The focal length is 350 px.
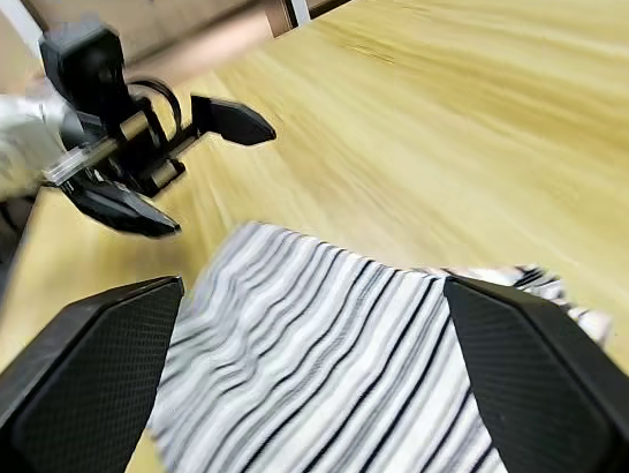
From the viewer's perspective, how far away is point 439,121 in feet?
1.071

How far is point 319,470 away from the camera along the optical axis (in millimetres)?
154

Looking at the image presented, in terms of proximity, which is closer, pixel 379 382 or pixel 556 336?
pixel 556 336

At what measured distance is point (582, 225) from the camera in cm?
19.7

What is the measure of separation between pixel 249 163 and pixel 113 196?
0.186 m

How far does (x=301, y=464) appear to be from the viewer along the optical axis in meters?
0.159

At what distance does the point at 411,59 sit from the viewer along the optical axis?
43.7 centimetres

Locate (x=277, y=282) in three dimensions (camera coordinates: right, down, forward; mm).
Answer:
(-27, 33, 252)

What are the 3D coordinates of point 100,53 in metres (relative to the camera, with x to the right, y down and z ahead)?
(-0.133, -0.113, 0.229)

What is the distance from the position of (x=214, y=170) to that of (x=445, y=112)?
0.841 ft

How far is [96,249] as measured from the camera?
39.0 cm

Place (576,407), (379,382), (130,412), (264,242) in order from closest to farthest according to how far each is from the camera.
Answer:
1. (576,407)
2. (130,412)
3. (379,382)
4. (264,242)

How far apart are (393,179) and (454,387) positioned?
0.176 meters

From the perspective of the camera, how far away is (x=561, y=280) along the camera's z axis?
178 millimetres

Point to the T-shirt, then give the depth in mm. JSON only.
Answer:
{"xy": [345, 393], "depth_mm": 175}

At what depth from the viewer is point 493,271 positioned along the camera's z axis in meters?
0.197

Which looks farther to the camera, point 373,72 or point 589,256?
point 373,72

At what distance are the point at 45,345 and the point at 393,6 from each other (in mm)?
685
